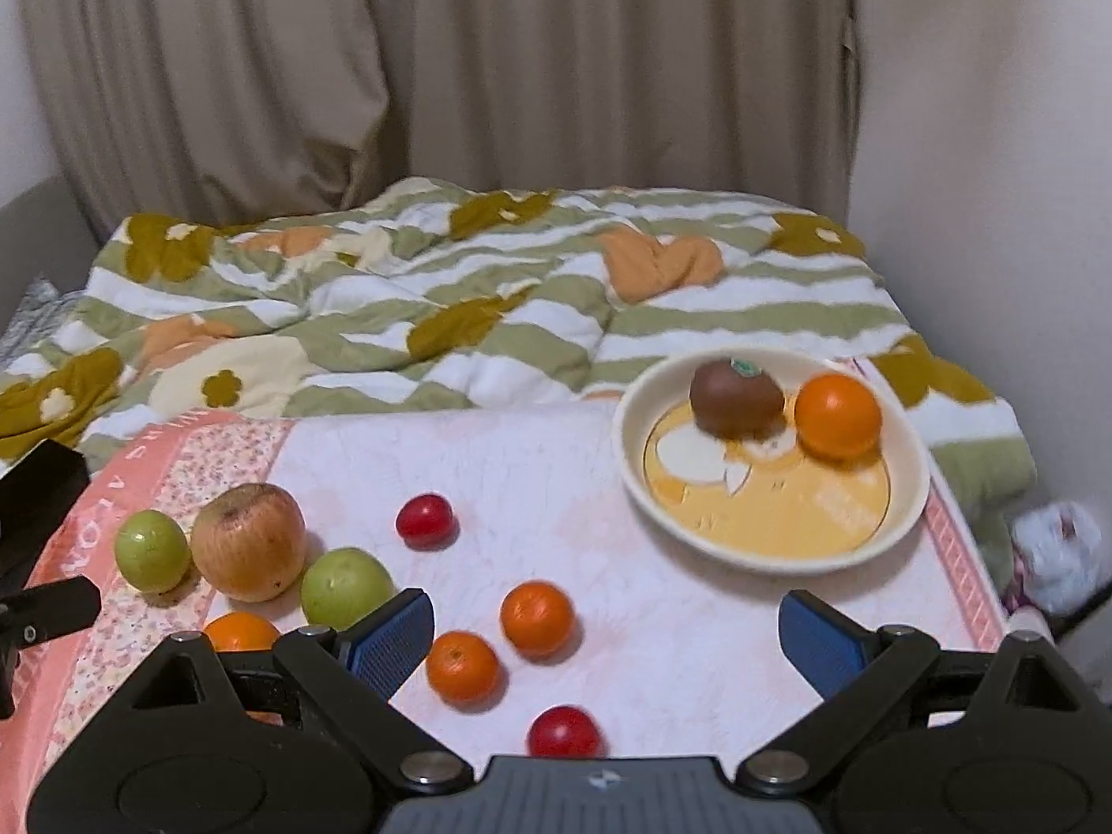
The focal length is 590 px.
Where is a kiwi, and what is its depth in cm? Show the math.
Location: (737, 398)
Endpoints: (689, 400), (784, 400)
Size in the image = 784 − 689 = 95 px
True size ≈ 6.4 cm
Depth = focal length × true size / size in the image = 590 × 6.4 / 95 = 39.7 cm
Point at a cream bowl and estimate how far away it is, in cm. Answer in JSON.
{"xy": [903, 516], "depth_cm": 30.6}
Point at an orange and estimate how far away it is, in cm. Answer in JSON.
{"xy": [837, 415], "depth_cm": 35.0}
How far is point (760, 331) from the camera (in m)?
0.825
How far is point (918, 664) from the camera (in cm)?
7.7
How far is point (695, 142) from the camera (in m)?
1.326
